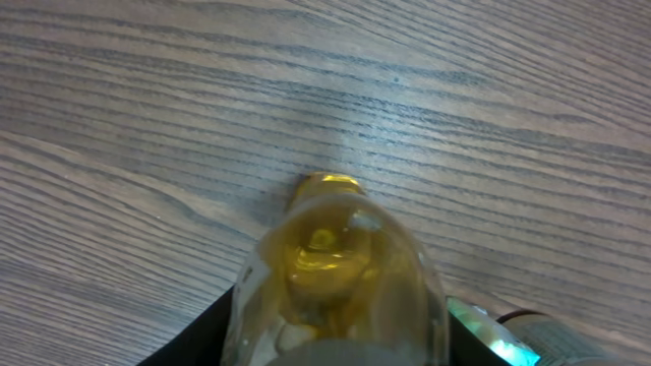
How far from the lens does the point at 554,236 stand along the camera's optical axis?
0.206m

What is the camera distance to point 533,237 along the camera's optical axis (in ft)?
0.673

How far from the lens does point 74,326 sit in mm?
196

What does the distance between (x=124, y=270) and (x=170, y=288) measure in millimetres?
29

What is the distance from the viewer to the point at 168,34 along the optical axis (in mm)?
185

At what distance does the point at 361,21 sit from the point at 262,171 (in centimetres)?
10.4

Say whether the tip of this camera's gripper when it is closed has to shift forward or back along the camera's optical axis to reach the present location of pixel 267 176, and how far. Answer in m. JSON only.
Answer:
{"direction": "forward", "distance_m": 0.099}

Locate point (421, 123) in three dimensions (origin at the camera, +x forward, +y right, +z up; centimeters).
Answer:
(19.6, 5.6, 3.6)

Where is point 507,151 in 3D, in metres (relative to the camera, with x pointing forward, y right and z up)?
(0.200, 0.110, 0.019)

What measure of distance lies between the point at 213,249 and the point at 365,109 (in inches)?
4.83

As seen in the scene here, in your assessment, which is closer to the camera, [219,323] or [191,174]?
[219,323]

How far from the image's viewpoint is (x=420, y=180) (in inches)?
7.83

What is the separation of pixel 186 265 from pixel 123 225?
44mm

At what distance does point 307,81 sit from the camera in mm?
191

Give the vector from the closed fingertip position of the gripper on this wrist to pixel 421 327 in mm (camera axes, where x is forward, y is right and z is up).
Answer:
(-26, 21, 3)

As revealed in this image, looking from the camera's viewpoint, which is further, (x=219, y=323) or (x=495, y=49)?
(x=495, y=49)

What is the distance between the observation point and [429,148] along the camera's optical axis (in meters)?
0.197

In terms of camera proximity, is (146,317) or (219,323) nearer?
(219,323)

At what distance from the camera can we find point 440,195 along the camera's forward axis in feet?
0.657

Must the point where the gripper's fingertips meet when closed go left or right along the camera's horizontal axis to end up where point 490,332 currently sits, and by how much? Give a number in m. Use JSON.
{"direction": "right", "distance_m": 0.083}

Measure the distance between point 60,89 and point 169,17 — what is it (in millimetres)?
74

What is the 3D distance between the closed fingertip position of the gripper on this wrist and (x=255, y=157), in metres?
0.117

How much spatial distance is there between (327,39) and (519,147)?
5.22 inches

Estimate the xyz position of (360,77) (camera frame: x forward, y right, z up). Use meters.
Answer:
(0.192, 0.020, 0.062)

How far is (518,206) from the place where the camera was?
0.203 meters
